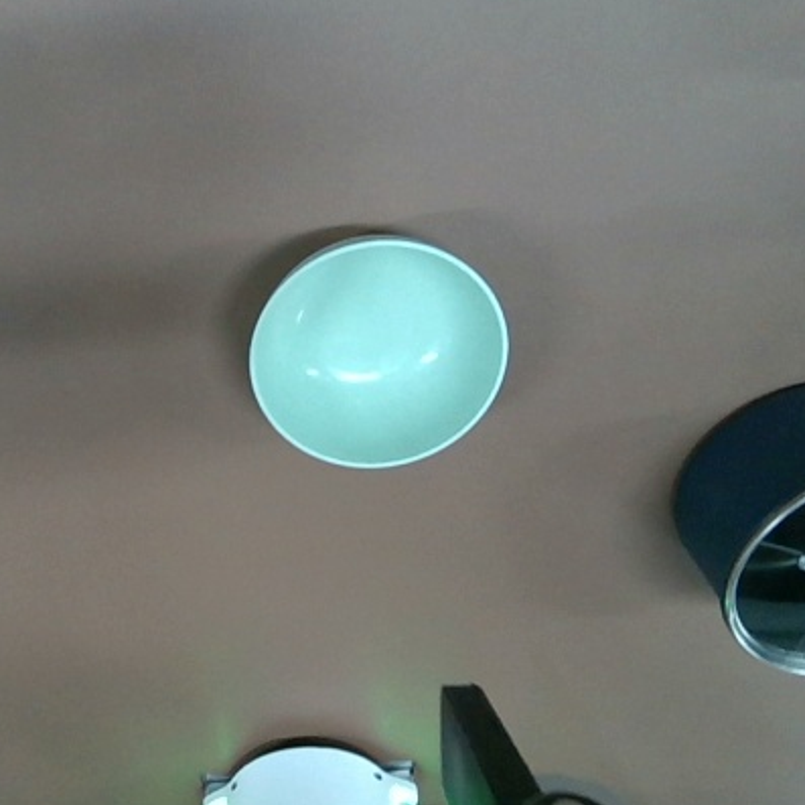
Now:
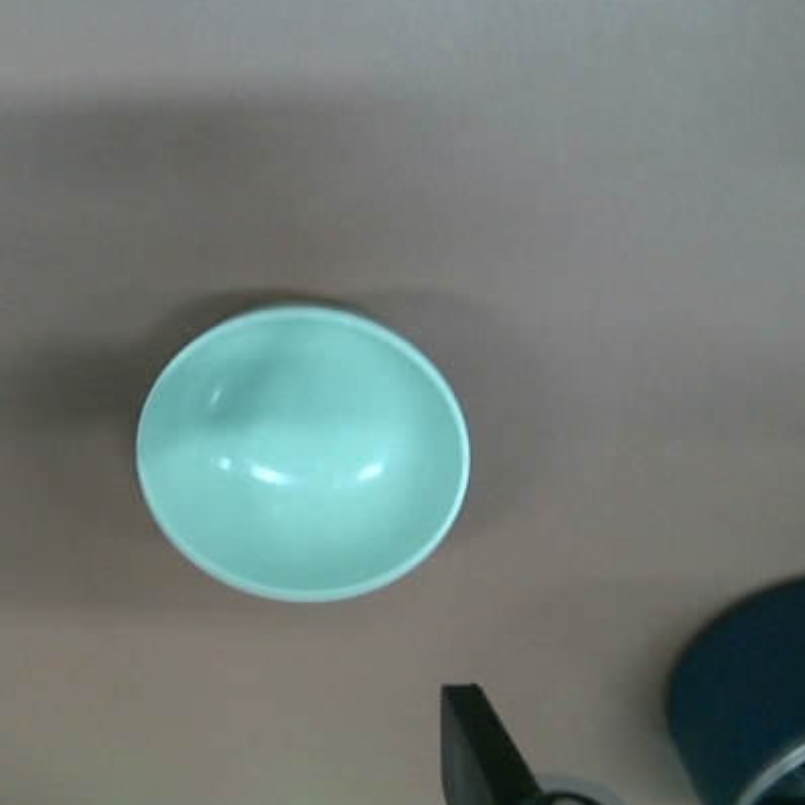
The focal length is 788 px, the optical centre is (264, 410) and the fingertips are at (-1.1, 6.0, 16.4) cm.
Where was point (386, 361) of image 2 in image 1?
[435, 272]
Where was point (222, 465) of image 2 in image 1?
[311, 373]
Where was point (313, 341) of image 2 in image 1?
[376, 264]
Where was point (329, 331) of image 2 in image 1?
[388, 254]
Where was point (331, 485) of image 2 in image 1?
[396, 376]
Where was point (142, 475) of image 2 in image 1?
[256, 391]
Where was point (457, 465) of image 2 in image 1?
[498, 349]
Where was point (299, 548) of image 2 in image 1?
[376, 429]
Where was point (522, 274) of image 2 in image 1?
[532, 186]
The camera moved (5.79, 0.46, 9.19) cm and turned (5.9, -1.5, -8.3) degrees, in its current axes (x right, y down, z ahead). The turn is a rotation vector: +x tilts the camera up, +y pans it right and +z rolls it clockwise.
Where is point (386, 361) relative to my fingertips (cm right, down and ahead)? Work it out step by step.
In image 1: (435, 272)
Lens distortion: small
Without the rotation = (435, 272) rotated by (-5.9, 1.5, 8.3) degrees = (467, 381)
Parallax in x = 467 - 386 = 81 px
Pixels from centre = 467 - 264 = 203 px
Depth = (focal length * move right - pixels from centre * move ahead) / parallax = (788 * 5.79 - 203 * 9.19) / 81 = (4562.52 - 1865.57) / 81 = 2696.95 / 81 = 33.3 cm
Right of the camera = (x - centre x) * depth / focal length = (386 - 264) * 33.3 / 788 = 5.2 cm
Down from the camera = (y - centre y) * depth / focal length = (361 - 410) * 33.3 / 788 = -2.1 cm
From the fingertips = (right, down, depth) - fingertips = (5.2, -2.1, 33.3) - (-1.1, 6.0, 16.4) = (6.3, -8.1, 16.9) cm
Would the fingertips close on that exact spot? no
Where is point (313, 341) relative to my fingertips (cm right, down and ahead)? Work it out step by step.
In image 1: (376, 264)
Lens distortion: small
Without the rotation = (376, 264) rotated by (-5.9, 1.5, 8.3) degrees = (409, 365)
Parallax in x = 409 - 313 = 96 px
Pixels from centre = 409 - 264 = 145 px
Depth = (focal length * move right - pixels from centre * move ahead) / parallax = (788 * 5.79 - 145 * 9.19) / 96 = (4562.52 - 1332.55) / 96 = 3229.97 / 96 = 33.6 cm
Right of the camera = (x - centre x) * depth / focal length = (313 - 264) * 33.6 / 788 = 2.1 cm
Down from the camera = (y - centre y) * depth / focal length = (341 - 410) * 33.6 / 788 = -2.9 cm
From the fingertips = (right, down, depth) - fingertips = (2.1, -2.9, 33.6) - (-1.1, 6.0, 16.4) = (3.2, -8.9, 17.2) cm
Would the fingertips close on that exact spot? no
